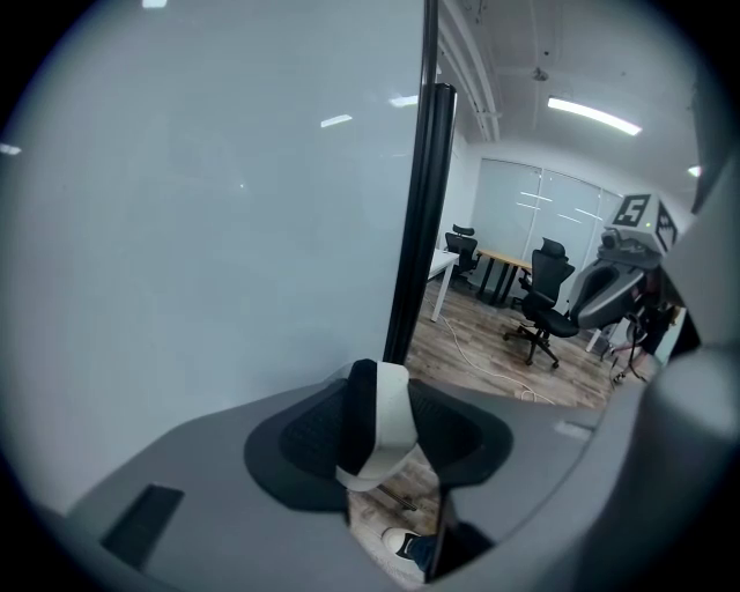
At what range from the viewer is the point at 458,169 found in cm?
239.0

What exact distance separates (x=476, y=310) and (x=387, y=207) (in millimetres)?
2611

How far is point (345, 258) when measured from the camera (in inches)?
3.29

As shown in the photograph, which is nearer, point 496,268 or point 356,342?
point 356,342

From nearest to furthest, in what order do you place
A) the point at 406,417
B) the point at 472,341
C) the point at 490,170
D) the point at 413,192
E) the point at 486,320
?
1. the point at 406,417
2. the point at 413,192
3. the point at 472,341
4. the point at 486,320
5. the point at 490,170

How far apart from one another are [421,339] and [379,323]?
160.6 centimetres

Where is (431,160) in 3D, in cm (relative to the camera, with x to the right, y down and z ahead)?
(4.4, -10.0, 10.6)

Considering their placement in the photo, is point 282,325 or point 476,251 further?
point 476,251

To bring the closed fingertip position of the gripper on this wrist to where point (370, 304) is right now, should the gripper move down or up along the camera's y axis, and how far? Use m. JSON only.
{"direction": "up", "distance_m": 0.047}

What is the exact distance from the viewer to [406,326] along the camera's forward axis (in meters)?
0.179

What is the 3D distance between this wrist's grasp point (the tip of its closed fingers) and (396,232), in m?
0.096

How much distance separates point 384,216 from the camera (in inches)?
3.82

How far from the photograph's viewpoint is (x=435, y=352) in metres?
1.472

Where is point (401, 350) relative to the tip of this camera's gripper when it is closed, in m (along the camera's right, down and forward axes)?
(0.027, 0.012, 0.087)

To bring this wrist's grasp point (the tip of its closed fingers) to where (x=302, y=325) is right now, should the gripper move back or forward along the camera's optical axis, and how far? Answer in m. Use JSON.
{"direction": "back", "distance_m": 0.033}

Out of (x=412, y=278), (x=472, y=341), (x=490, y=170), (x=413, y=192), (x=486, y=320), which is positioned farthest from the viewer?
(x=490, y=170)

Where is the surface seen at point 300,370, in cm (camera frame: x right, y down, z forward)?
(-3.8, 4.0, 8.4)

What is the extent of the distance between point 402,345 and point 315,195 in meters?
0.173

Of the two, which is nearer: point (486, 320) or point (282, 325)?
point (282, 325)

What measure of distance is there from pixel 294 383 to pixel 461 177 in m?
3.686

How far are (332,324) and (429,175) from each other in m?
0.125

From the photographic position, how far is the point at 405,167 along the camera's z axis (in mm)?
94

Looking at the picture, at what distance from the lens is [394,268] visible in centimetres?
13.0

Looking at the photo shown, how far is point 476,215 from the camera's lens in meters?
2.919

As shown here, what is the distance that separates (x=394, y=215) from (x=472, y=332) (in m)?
2.062

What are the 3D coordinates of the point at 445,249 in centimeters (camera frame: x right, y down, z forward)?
(134.2, -84.7, 299.2)

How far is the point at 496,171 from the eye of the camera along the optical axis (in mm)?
2411
